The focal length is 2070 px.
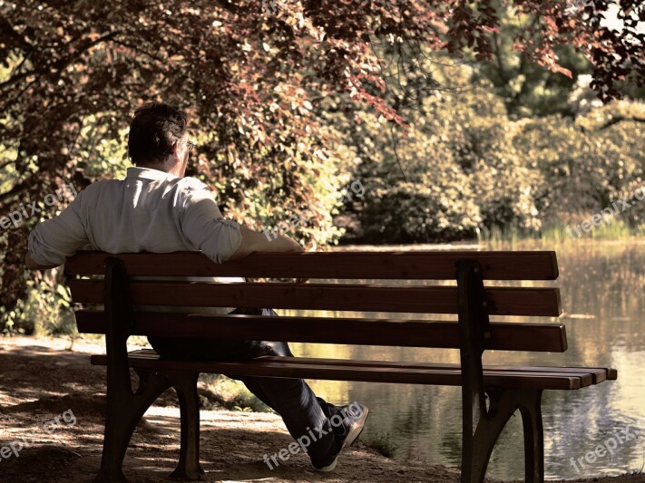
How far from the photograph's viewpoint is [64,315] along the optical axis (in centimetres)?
2102

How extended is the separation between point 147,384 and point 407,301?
1.51 meters

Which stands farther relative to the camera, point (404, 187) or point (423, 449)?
point (404, 187)

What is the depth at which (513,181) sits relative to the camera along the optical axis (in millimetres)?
46552

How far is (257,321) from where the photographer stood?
24.8 ft

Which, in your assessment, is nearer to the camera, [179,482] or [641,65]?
[179,482]

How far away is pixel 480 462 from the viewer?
22.7 ft

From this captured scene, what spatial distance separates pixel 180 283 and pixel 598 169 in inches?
1647

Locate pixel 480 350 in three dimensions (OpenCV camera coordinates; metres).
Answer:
(0.52, 0.36, 6.85)

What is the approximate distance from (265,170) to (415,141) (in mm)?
29940

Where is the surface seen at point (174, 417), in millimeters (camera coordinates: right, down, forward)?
(-827, 984, 11549)

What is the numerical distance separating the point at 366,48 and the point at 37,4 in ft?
8.22

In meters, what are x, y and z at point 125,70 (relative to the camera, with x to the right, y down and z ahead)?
(-1.48, -1.29, 15.56)

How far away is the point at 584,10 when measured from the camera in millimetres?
12192

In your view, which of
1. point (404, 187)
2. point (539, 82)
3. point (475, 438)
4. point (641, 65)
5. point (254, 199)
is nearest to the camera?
point (475, 438)

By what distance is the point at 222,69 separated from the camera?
44.7 ft

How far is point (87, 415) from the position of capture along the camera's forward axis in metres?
10.7

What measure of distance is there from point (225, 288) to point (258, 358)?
595mm

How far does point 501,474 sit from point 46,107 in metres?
5.99

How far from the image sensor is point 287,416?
8.29 m

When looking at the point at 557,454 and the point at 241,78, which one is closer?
the point at 557,454

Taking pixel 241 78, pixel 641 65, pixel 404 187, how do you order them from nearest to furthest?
pixel 641 65 → pixel 241 78 → pixel 404 187

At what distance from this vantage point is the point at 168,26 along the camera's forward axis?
14.3m
